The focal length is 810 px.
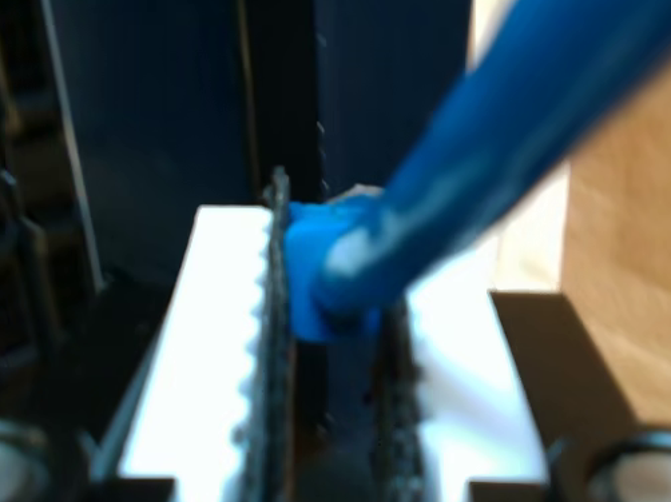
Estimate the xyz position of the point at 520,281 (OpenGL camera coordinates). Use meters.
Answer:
(0.066, -0.011, -0.289)

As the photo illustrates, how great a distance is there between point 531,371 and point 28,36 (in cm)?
26.1

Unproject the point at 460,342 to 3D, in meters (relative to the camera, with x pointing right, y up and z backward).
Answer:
(0.013, -0.010, -0.084)

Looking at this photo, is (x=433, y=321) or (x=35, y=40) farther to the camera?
(x=35, y=40)

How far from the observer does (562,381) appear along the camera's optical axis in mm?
79

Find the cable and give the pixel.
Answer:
[508, 114]

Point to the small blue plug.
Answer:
[313,287]

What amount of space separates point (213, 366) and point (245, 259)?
0.021 m

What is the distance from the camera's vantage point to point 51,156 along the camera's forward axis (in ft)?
1.014

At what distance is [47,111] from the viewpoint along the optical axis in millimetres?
303

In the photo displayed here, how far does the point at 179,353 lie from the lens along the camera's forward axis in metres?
0.082

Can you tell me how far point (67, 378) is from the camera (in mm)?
79

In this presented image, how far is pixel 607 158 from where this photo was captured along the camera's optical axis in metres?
0.258

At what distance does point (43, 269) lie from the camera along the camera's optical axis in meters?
0.323

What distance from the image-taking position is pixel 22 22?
28.8 centimetres

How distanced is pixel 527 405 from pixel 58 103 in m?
0.270

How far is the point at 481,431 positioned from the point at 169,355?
0.031 metres

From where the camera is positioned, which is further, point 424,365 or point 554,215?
point 554,215
